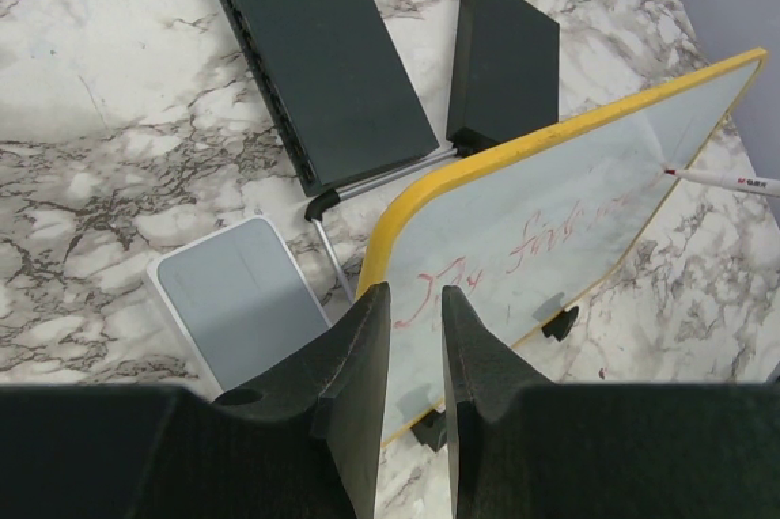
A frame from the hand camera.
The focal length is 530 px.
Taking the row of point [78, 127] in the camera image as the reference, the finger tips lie below it.
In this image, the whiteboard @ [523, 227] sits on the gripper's right.
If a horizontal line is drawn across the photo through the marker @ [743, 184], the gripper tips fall below it.
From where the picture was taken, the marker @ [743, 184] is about 302 mm away.
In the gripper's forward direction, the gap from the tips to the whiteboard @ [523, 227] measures 60 mm.
